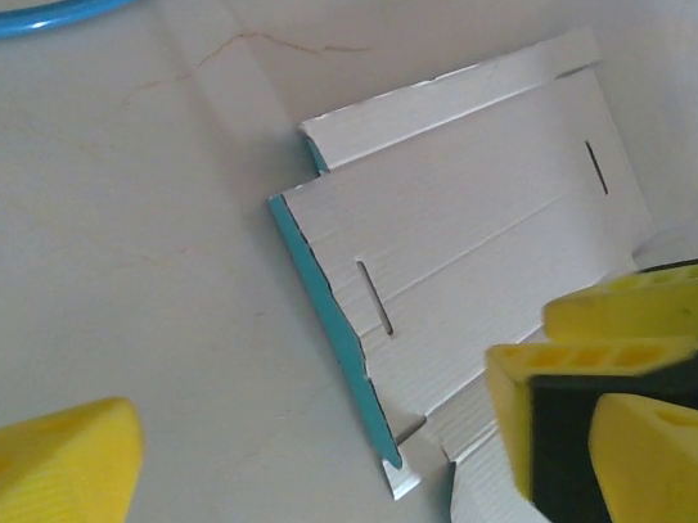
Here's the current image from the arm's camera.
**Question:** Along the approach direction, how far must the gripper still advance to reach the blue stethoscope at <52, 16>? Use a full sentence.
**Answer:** The remaining forward travel before the fingers are even with the blue stethoscope at <52, 16> is 13.8cm.

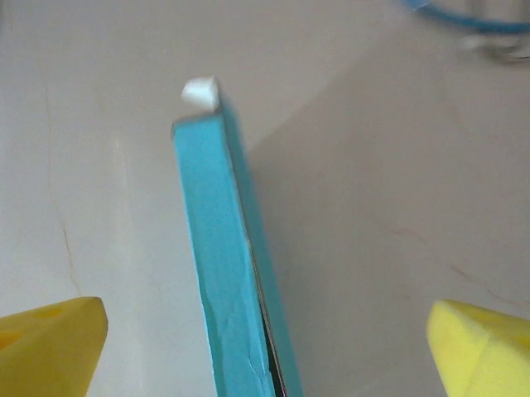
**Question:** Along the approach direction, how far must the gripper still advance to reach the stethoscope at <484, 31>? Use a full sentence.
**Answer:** The remaining forward travel before the fingers are even with the stethoscope at <484, 31> is 26.2cm.

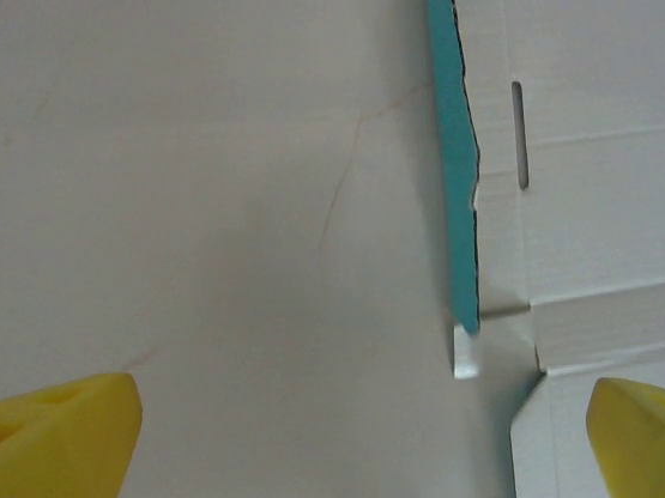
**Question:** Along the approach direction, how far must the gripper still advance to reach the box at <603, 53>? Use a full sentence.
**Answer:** The remaining forward travel before the fingers are even with the box at <603, 53> is 11.8cm.

